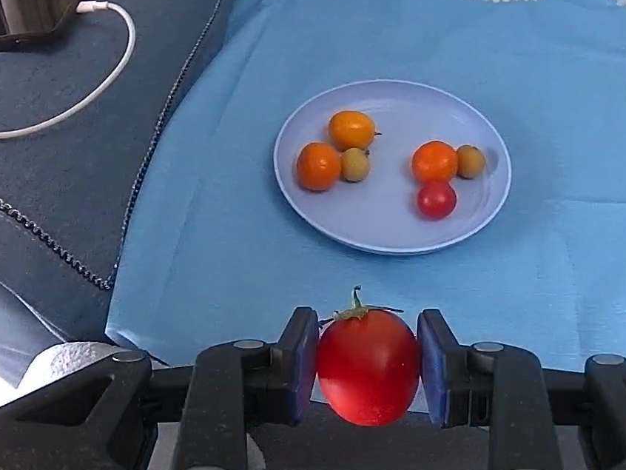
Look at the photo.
Suppose the small orange fruit at (x=318, y=166) and the black phone switched positions. On which side of the black phone would the small orange fruit at (x=318, y=166) then be, left or right? Format: JSON
Answer: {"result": "left"}
If every pixel's x is replaced by image width minus x, does the small orange fruit at (x=318, y=166) then sit to the left or right of the black phone? Format: JSON
Answer: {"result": "left"}
